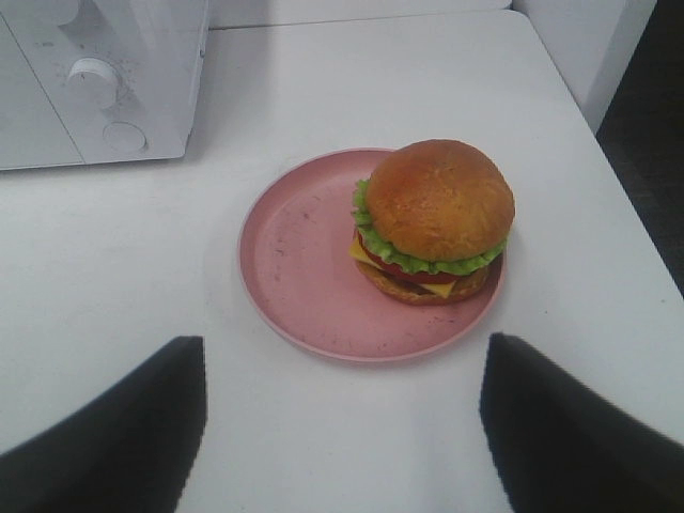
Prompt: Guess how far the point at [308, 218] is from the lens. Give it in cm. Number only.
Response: 46.0

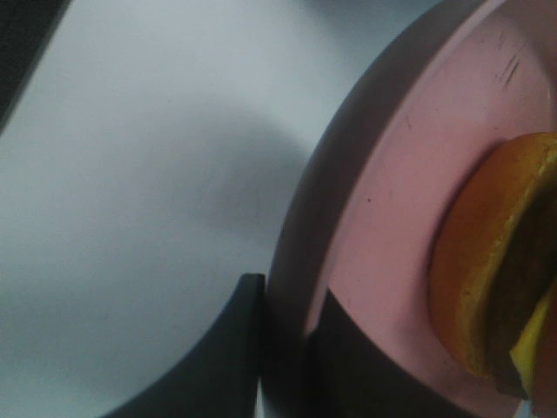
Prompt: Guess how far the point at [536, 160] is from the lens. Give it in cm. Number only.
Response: 15.0

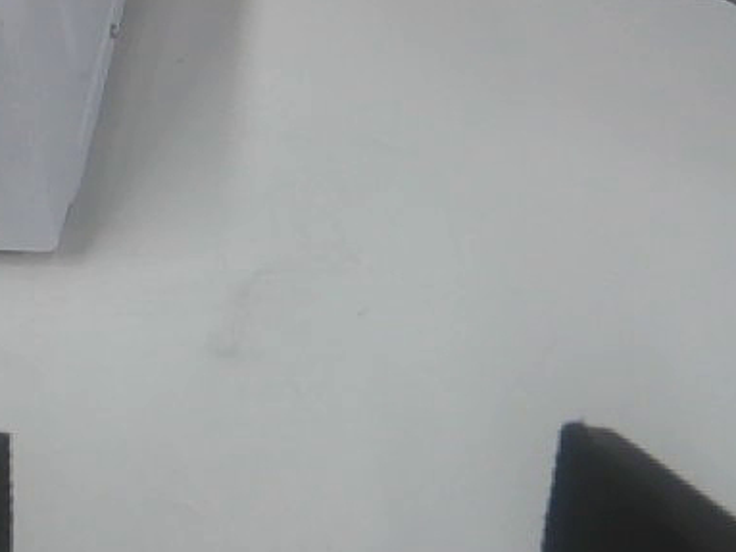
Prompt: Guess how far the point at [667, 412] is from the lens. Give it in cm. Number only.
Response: 43.6

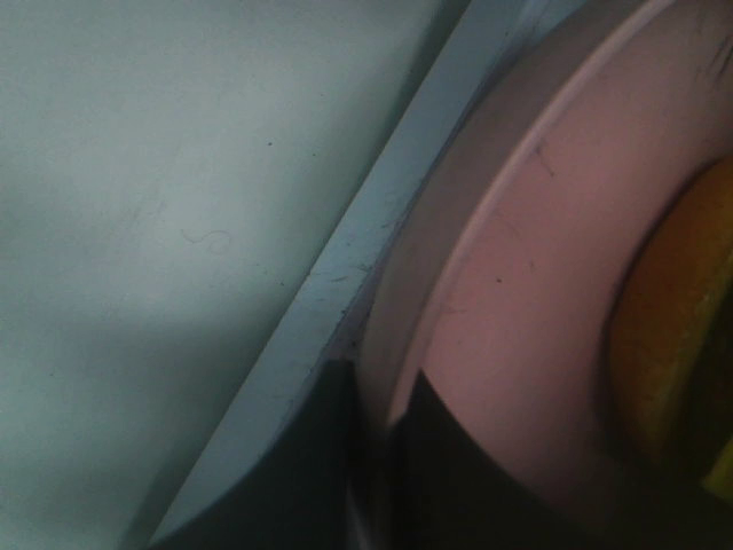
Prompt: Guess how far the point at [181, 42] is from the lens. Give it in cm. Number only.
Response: 17.2

